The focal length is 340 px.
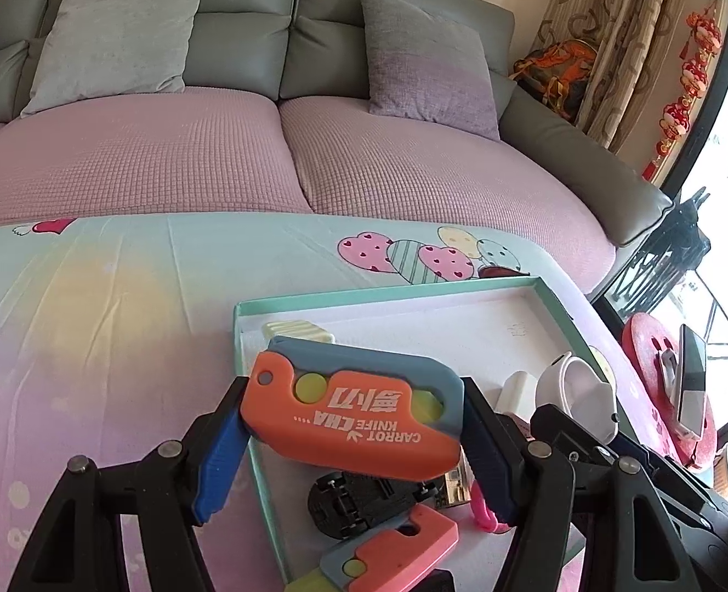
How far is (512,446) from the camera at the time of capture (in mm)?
76

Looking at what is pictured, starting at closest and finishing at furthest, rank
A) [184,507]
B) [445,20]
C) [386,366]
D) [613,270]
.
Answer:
[184,507]
[386,366]
[445,20]
[613,270]

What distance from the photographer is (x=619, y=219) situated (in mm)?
673

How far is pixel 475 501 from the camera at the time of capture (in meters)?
0.16

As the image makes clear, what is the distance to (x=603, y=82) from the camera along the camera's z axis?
818 millimetres

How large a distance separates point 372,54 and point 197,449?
0.84 metres

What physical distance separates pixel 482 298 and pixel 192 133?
453mm

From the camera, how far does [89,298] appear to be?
19.2 cm

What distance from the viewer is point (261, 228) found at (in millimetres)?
300

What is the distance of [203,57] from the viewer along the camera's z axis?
56.7cm

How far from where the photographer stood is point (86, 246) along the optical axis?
220 mm

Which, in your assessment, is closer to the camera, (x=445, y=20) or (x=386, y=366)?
(x=386, y=366)

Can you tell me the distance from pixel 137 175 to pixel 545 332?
48.5cm

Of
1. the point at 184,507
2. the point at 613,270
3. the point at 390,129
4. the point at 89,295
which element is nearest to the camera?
the point at 184,507

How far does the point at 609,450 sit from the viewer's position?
0.10 metres

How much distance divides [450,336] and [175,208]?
0.30m

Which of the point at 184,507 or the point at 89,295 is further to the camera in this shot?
the point at 89,295

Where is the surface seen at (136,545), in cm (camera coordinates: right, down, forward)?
(-11.8, 13.2, 10.9)

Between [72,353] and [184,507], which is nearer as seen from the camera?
[184,507]

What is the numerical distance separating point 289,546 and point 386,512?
0.06m

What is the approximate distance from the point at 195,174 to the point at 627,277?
74.91 inches

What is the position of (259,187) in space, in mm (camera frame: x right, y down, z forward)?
(-126, -131, 380)

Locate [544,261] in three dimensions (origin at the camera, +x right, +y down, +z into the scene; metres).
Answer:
(0.250, -0.047, 0.418)
